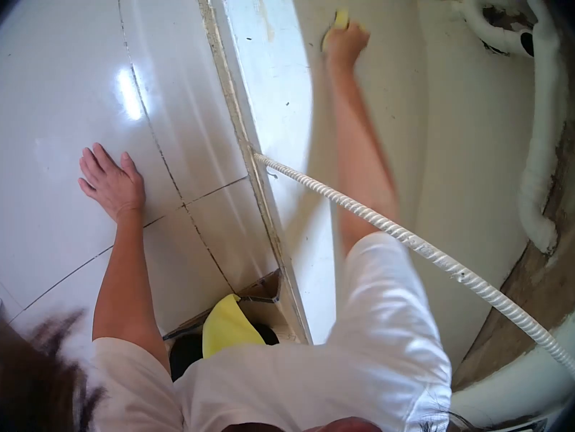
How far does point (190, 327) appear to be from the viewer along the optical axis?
0.525 meters

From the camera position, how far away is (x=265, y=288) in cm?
62.9

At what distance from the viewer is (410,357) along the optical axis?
5.26 inches

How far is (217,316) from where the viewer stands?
18.78 inches

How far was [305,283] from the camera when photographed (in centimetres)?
55.9

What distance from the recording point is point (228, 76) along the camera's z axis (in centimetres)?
30.3

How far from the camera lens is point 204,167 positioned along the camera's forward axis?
1.301ft

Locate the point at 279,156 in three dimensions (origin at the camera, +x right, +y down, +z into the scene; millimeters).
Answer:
(-13, -97, 357)

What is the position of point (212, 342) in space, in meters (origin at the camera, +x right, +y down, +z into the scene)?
(-0.171, 0.291, 0.429)

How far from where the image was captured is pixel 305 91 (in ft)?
1.076

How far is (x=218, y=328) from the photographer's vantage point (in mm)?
452

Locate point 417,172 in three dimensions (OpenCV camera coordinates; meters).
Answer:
(0.465, -0.156, 0.687)
